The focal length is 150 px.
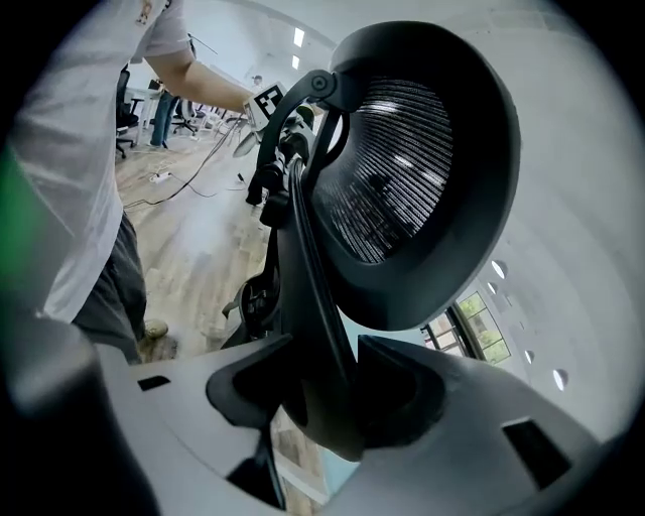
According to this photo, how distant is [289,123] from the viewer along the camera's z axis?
25.6 centimetres

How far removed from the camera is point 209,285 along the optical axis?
1.143 m
